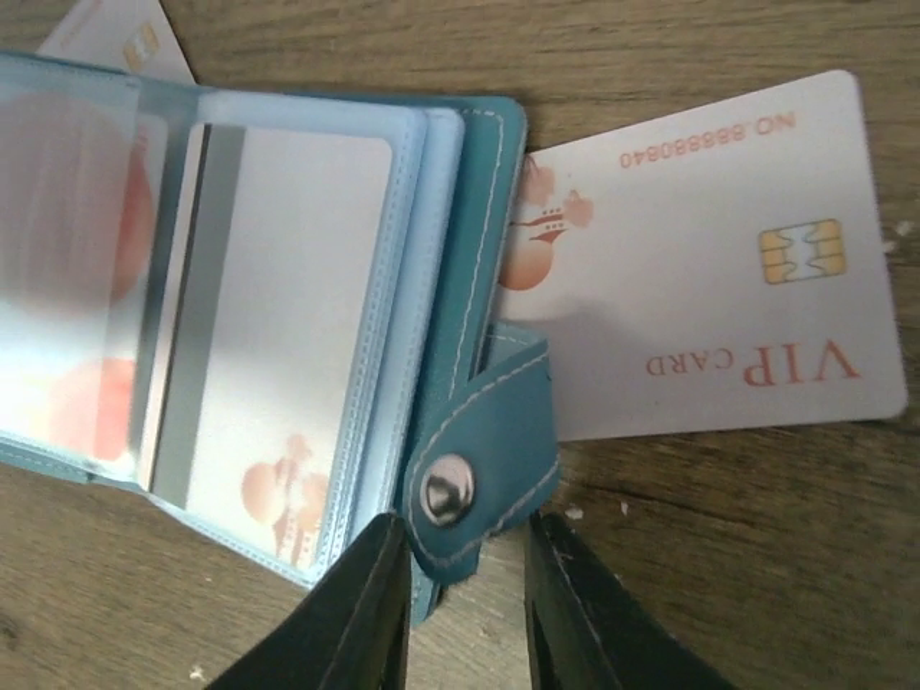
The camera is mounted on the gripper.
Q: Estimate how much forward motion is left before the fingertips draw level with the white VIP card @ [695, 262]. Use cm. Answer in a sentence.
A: In the pointing direction, the distance still to close between the jaws and the white VIP card @ [695, 262] is 2.1cm.
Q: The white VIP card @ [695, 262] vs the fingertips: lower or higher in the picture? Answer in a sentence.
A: In the picture, the white VIP card @ [695, 262] appears higher than the fingertips.
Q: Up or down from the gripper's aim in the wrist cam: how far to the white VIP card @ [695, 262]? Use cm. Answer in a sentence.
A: From the hand camera's perspective, the white VIP card @ [695, 262] is offset from the gripper centerline by 4.4cm up.
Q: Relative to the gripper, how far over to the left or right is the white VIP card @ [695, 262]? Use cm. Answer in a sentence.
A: The lateral offset of the white VIP card @ [695, 262] from the gripper fingertips is 3.8cm right.
